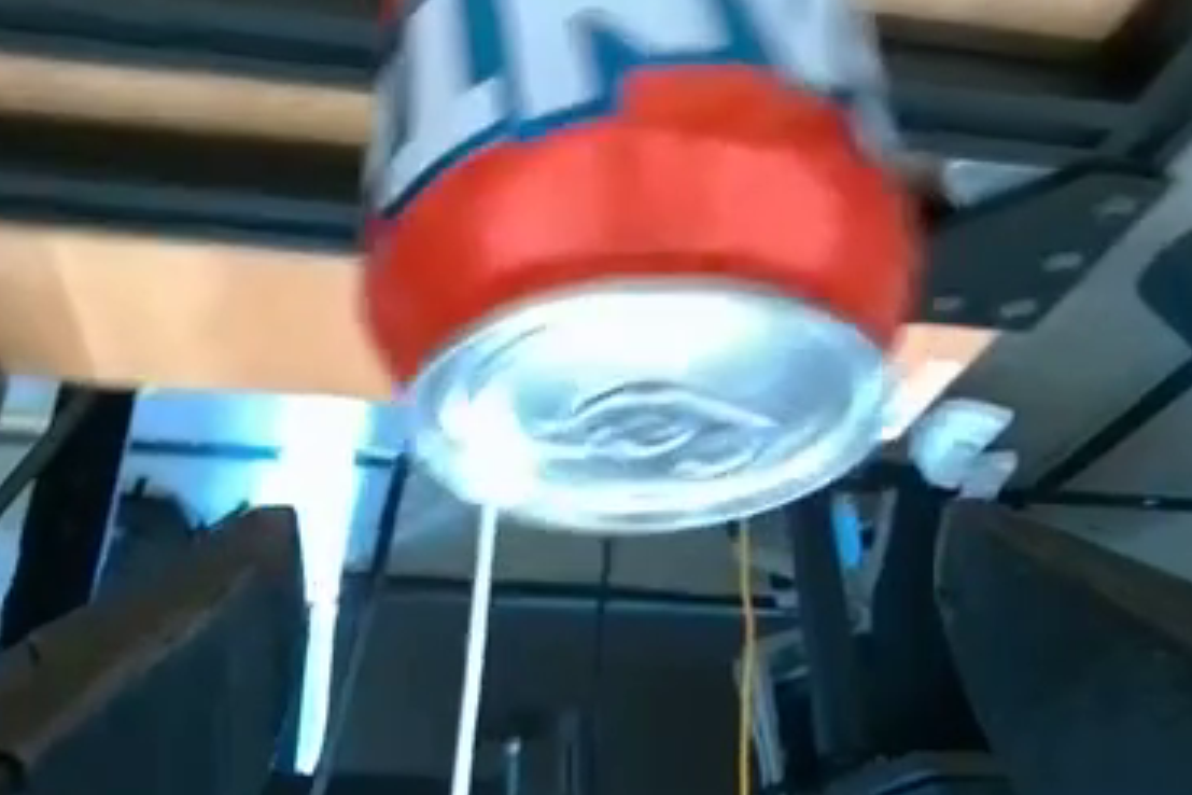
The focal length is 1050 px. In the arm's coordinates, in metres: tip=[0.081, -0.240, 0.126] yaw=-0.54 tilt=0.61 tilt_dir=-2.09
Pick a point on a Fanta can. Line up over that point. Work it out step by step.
Fanta can: at (637, 192)
Where the gripper would land: (594, 416)
Gap right in the picture ~ 0.003 m
Gap up in the picture ~ 0.026 m
Picture right, in the arm's axes = (cos(yaw), sin(yaw)) = (cos(-0.54), sin(-0.54)) = (0.858, -0.514)
Picture up, in the arm's axes = (-sin(yaw), cos(yaw)) = (0.514, 0.858)
Move = gap right * picture right + gap up * picture up = 0.003 * (0.858, -0.514) + 0.026 * (0.514, 0.858) = (0.016, 0.021) m
New position = tip + move = (0.081, -0.240) + (0.016, 0.021) = (0.097, -0.219) m
Distance to move = sqrt(0.016**2 + 0.021**2) = 0.026 m
Lined up before the move (within 0.02 m)? 0.026 >= 0.02, so no
